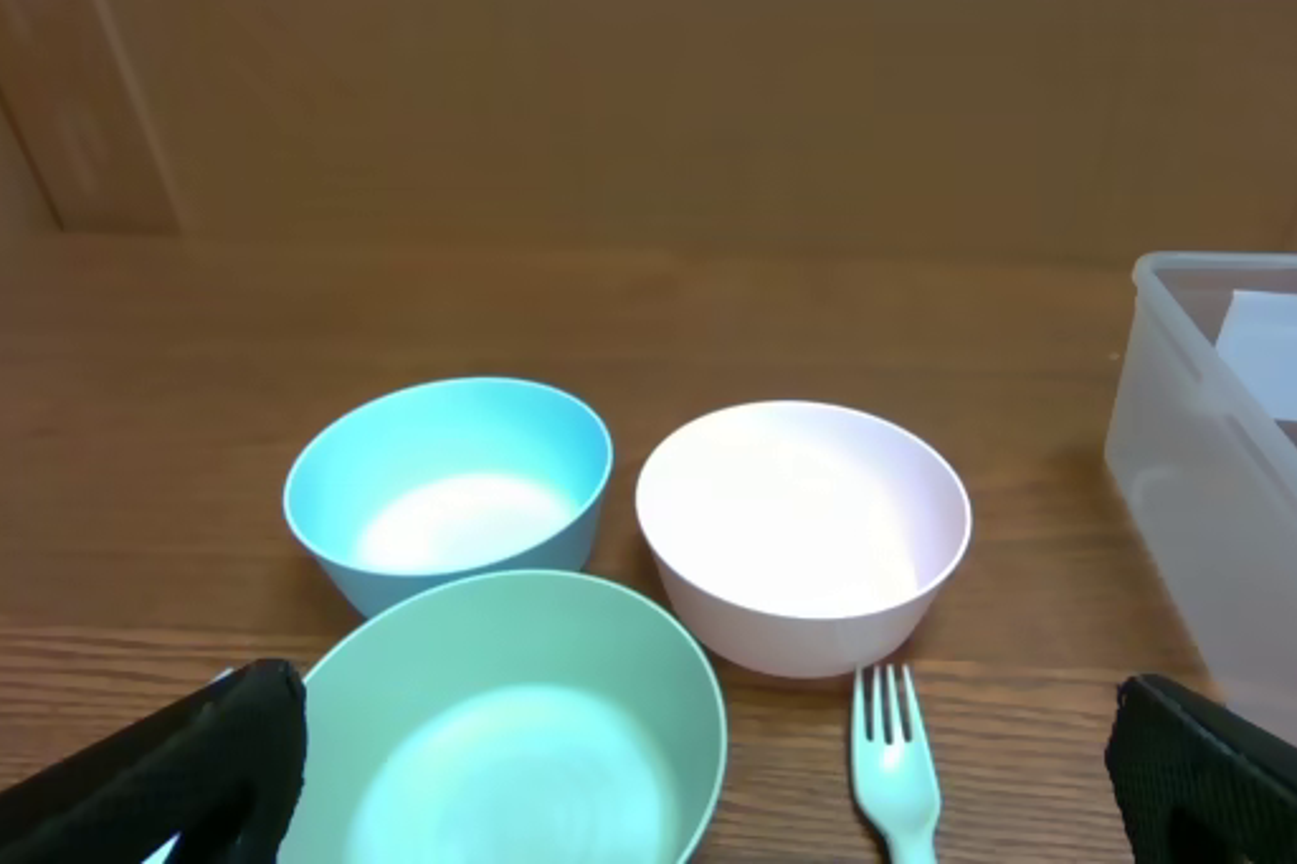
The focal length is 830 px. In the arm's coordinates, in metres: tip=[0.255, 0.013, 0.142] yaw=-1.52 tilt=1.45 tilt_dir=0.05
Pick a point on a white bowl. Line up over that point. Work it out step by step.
White bowl: pixel (804, 508)
Spot straight below the gripper: below the image
Gap right in the image ≈ 0.040 m
Gap up in the image ≈ 0.205 m
Image right, in the arm's axes = (cos(yaw), sin(yaw)) = (cos(-1.52), sin(-1.52)) = (0.051, -0.999)
Image up, in the arm's axes = (-sin(yaw), cos(yaw)) = (0.999, 0.051)
Move = gap right × image right + gap up × image up = 0.040 × (0.051, -0.999) + 0.205 × (0.999, 0.051) = (0.207, -0.030) m
New position = tip + move = (0.255, 0.013) + (0.207, -0.030) = (0.462, -0.017) m
Distance to move = √(0.207² + (-0.030)²) = 0.209 m
Lined up already (within 0.02 m)? 0.209 ≥ 0.02, so no
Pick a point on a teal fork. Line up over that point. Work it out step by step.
Teal fork: pixel (895, 771)
Spot straight below the gripper: below the image
Gap right in the image ≈ 0.058 m
Gap up in the image ≈ 0.086 m
Image right, in the arm's axes = (cos(yaw), sin(yaw)) = (cos(-1.52), sin(-1.52)) = (0.051, -0.999)
Image up, in the arm's axes = (-sin(yaw), cos(yaw)) = (0.999, 0.051)
Move = gap right × image right + gap up × image up = 0.058 × (0.051, -0.999) + 0.086 × (0.999, 0.051) = (0.089, -0.054) m
New position = tip + move = (0.255, 0.013) + (0.089, -0.054) = (0.344, -0.041) m
Distance to move = √(0.089² + (-0.054)²) = 0.104 m
Lined up already (within 0.02 m)? 0.104 ≥ 0.02, so no
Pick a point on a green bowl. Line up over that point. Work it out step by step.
Green bowl: pixel (518, 728)
Spot straight below the gripper: below the image
Gap right in the image ≈ -0.059 m
Gap up in the image ≈ 0.102 m
Image right, in the arm's axes = (cos(yaw), sin(yaw)) = (cos(-1.52), sin(-1.52)) = (0.051, -0.999)
Image up, in the arm's axes = (-sin(yaw), cos(yaw)) = (0.999, 0.051)
Move = gap right × image right + gap up × image up = -0.059 × (0.051, -0.999) + 0.102 × (0.999, 0.051) = (0.099, 0.064) m
New position = tip + move = (0.255, 0.013) + (0.099, 0.064) = (0.354, 0.077) m
Distance to move = √(0.099² + 0.064²) = 0.118 m
Lined up already (within 0.02 m)? 0.118 ≥ 0.02, so no
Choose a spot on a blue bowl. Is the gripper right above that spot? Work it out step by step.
Blue bowl: pixel (444, 487)
Spot straight below the gripper: below the image
Gap right in the image ≈ -0.115 m
Gap up in the image ≈ 0.221 m
Image right, in the arm's axes = (cos(yaw), sin(yaw)) = (cos(-1.52), sin(-1.52)) = (0.051, -0.999)
Image up, in the arm's axes = (-sin(yaw), cos(yaw)) = (0.999, 0.051)
Move = gap right × image right + gap up × image up = -0.115 × (0.051, -0.999) + 0.221 × (0.999, 0.051) = (0.215, 0.126) m
New position = tip + move = (0.255, 0.013) + (0.215, 0.126) = (0.470, 0.139) m
Distance to move = √(0.215² + 0.126²) = 0.249 m
Lined up (within 0.02 m)? 0.249 ≥ 0.02, so no
